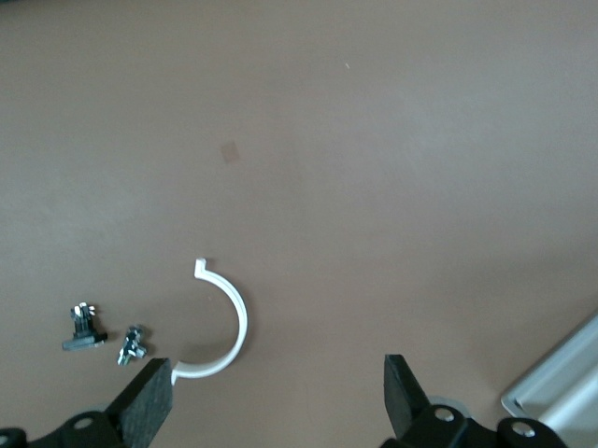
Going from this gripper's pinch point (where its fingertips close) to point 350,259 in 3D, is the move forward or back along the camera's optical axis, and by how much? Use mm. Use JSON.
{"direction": "forward", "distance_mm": 383}

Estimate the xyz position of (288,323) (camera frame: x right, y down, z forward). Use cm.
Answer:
(-2.1, 14.6, 55.4)

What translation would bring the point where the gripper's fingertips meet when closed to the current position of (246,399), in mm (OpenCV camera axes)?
(-77, 205, 398)

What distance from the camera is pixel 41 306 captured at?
55.5 cm

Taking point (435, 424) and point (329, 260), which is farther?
point (329, 260)

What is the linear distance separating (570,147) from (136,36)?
663mm

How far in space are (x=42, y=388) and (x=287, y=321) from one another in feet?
1.310

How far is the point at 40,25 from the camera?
53.0 cm

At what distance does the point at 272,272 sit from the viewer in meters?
0.550

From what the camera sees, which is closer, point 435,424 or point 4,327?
point 435,424

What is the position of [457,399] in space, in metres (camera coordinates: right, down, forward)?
(0.242, 0.268, 0.559)

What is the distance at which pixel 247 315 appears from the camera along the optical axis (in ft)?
1.817

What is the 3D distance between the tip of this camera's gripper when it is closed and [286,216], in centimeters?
38.8

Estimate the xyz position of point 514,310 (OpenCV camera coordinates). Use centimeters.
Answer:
(32.5, 12.6, 55.0)

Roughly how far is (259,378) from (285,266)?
18.1cm

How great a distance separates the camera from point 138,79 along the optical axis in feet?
1.750

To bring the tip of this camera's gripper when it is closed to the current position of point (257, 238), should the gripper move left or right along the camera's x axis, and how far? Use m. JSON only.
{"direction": "left", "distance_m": 0.057}

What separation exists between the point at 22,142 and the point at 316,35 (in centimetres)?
46.7

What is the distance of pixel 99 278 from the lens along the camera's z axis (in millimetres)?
552

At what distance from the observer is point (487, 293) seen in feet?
1.801

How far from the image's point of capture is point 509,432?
94 mm

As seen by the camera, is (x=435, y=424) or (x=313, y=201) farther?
(x=313, y=201)

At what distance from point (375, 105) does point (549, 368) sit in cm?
47.2

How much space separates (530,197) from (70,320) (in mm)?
726

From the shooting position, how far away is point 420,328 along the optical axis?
0.553 metres
